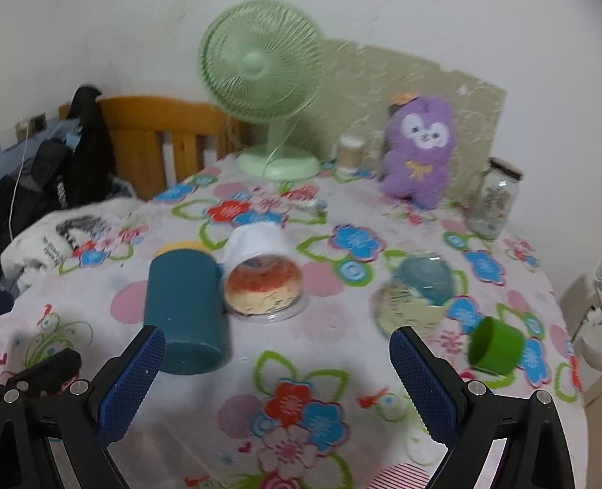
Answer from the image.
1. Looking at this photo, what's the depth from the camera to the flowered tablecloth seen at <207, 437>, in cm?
Roughly 15.4 centimeters from the viewpoint.
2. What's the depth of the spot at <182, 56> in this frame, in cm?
It's about 57.5 centimeters away.
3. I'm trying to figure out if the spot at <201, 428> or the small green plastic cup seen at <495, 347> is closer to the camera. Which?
Closer: the spot at <201, 428>
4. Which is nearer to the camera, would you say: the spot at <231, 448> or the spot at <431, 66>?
The spot at <231, 448> sits closer.
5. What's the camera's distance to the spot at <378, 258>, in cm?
Roughly 35.0 centimeters from the viewpoint.
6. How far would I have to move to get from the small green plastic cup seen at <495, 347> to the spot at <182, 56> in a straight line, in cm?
87.2 centimeters
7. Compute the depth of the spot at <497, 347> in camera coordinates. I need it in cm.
The depth is 19.4 centimeters.
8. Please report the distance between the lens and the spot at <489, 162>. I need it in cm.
39.6 centimeters, roughly.
